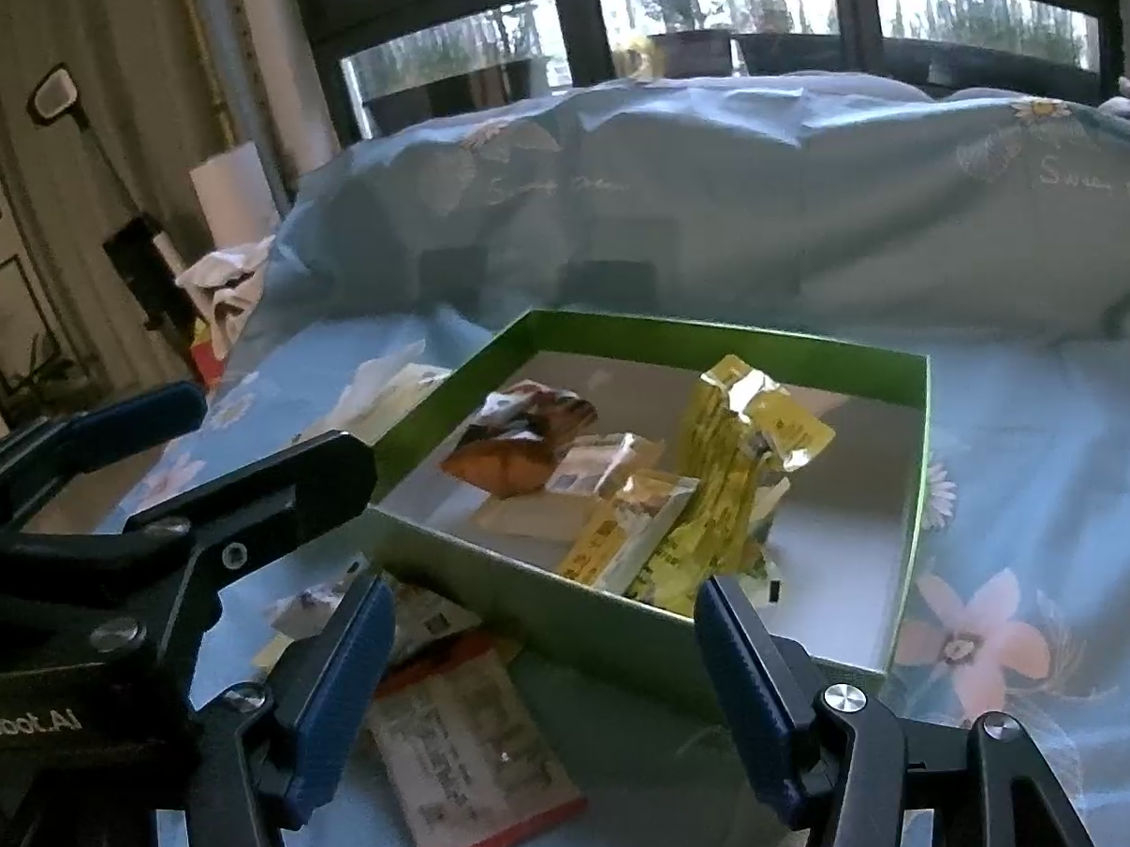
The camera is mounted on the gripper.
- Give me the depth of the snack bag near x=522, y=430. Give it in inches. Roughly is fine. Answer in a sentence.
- The snack bag near x=522, y=430 lies at roughly 11 in from the camera.
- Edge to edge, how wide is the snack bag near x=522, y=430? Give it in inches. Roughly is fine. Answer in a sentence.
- For the snack bag near x=522, y=430, the width is 2 in.
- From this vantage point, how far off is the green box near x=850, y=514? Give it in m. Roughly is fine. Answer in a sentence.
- From the viewpoint of this photo, the green box near x=850, y=514 is 0.28 m away.
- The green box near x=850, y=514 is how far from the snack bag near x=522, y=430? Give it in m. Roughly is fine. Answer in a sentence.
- From the snack bag near x=522, y=430 to the green box near x=850, y=514 it is 0.18 m.
